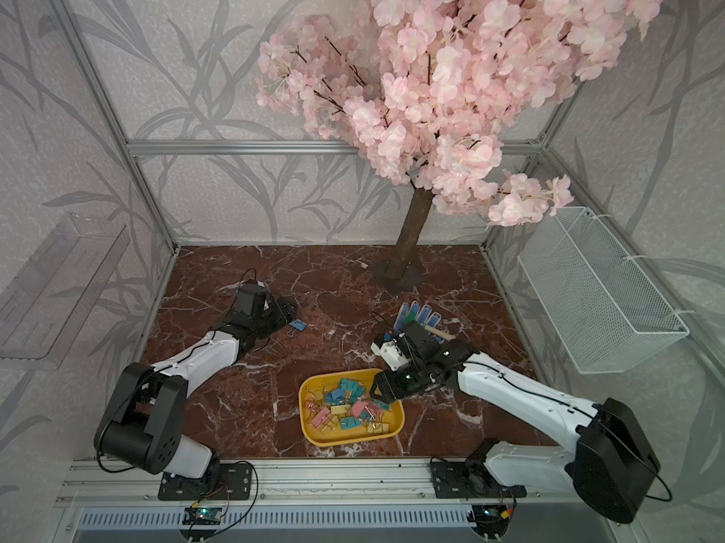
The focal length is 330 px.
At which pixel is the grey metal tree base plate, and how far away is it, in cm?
(396, 271), 109.7 cm
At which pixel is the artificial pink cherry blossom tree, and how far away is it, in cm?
(417, 94), 48.1 cm
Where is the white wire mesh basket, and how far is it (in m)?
(615, 323), 0.611 m
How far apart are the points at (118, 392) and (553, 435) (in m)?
0.605
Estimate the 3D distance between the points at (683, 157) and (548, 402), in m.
0.557
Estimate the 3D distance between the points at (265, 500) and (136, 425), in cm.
43.0
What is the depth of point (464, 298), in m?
1.082
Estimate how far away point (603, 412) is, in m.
0.437
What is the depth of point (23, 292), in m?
0.647
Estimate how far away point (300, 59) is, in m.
0.650
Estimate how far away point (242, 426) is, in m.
0.832
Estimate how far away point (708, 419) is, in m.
0.577
